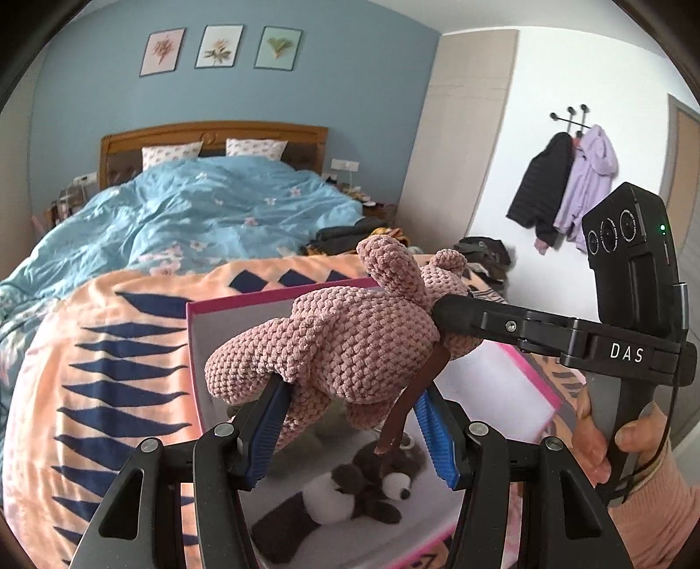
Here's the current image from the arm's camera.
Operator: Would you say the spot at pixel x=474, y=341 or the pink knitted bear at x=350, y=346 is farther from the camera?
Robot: The spot at pixel x=474, y=341 is further away.
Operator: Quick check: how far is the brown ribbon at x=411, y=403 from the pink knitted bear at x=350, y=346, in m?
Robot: Approximately 0.034 m.
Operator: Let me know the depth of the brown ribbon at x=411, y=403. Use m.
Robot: I'd estimate 0.103 m.
